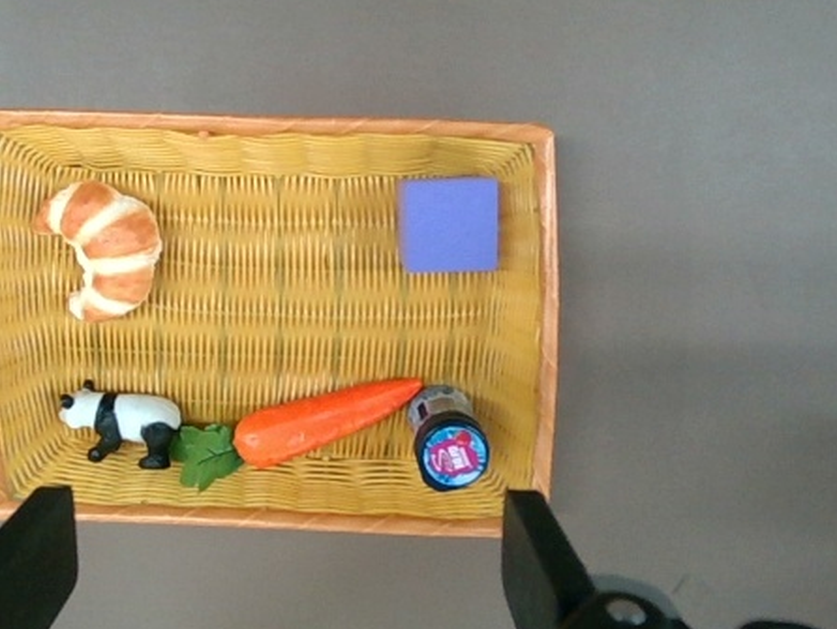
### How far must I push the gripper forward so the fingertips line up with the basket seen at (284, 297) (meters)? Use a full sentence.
Counting only the direction the gripper points, the basket seen at (284, 297) is ahead of the jaw tips by 0.385 m.

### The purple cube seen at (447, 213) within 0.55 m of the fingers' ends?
Yes

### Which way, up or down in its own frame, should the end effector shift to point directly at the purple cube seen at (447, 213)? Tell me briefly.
Shift up.

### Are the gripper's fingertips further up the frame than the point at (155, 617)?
Yes.

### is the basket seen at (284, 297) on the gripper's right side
No

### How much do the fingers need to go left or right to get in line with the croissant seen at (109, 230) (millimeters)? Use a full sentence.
Taken left-right from the claw, the croissant seen at (109, 230) is located 143 mm to the left.

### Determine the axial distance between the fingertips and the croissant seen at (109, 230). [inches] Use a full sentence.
Along the tool axis, the croissant seen at (109, 230) sits beyond the tool tip by 13.3 in.

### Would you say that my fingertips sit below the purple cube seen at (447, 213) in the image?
Yes.

